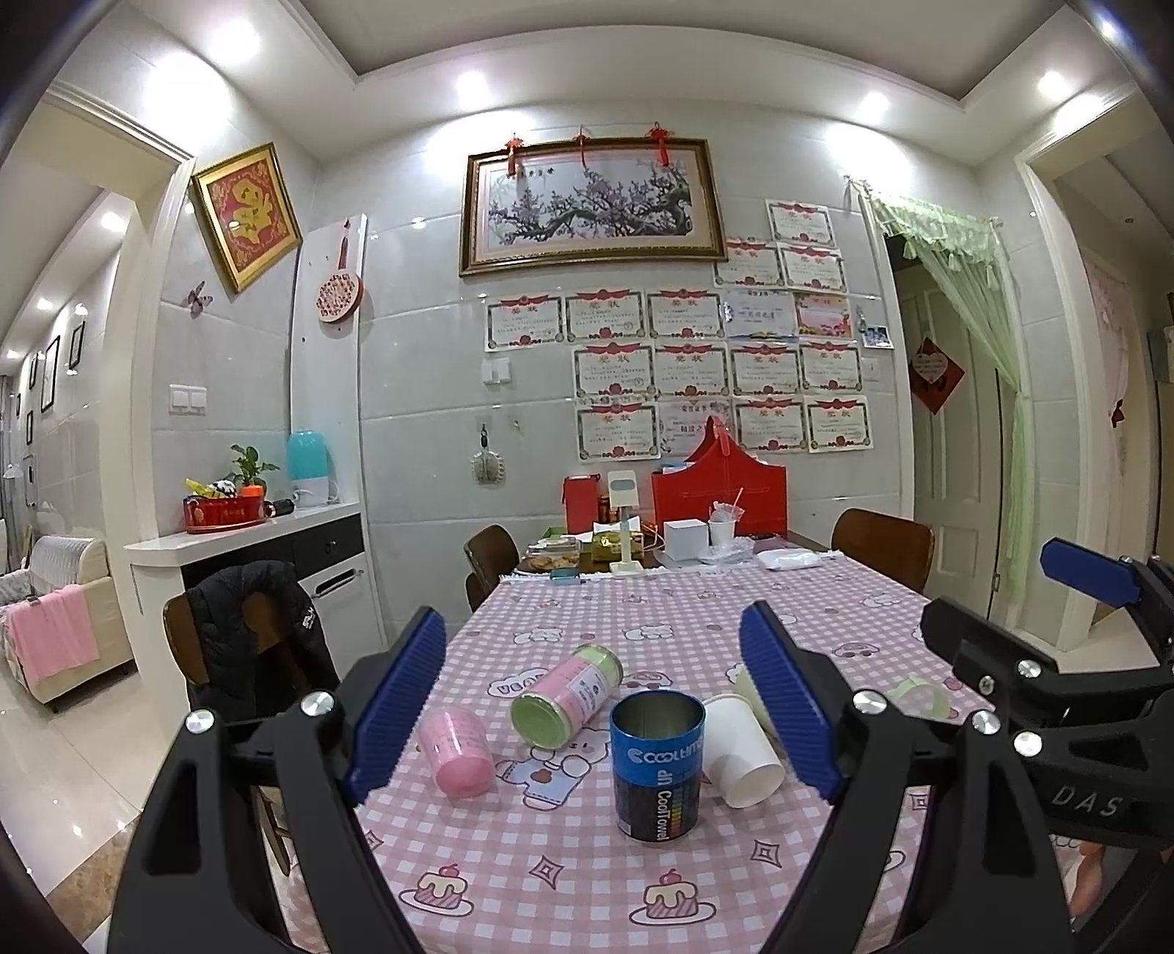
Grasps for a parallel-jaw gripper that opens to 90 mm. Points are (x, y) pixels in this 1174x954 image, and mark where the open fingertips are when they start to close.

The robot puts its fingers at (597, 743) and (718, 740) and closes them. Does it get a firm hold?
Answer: Yes

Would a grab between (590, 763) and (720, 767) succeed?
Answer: Yes

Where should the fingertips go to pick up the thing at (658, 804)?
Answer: [[596, 746], [718, 744]]

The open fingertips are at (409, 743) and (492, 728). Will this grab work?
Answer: Yes

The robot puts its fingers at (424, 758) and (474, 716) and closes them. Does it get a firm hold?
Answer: No

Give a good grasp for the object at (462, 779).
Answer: [[412, 761], [500, 744]]

